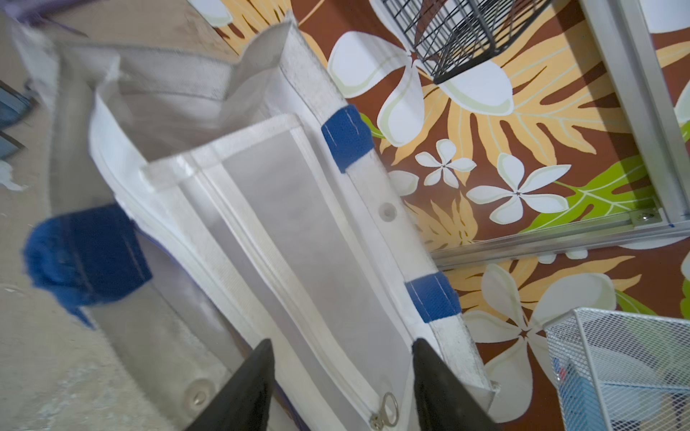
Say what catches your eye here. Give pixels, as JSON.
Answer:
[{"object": "pencil pouch", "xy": [310, 242]}]

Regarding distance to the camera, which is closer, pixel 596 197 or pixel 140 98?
pixel 140 98

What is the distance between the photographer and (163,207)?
113mm

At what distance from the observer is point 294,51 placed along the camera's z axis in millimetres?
173

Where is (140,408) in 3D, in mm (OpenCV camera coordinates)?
(-200, 178, 238)

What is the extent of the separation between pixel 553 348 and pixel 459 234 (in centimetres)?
29.8

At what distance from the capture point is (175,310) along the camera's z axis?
0.387ft

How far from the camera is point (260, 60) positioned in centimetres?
16.4

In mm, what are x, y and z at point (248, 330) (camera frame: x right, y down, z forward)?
(-51, 58, 129)

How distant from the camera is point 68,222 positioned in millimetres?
91

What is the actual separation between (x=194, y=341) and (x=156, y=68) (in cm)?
12.3

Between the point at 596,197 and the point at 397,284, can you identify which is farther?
the point at 596,197

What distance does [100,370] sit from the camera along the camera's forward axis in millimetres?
228

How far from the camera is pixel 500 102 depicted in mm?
327

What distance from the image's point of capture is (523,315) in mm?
405

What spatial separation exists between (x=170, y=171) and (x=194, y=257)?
0.04 metres

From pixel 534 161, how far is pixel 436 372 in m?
0.41
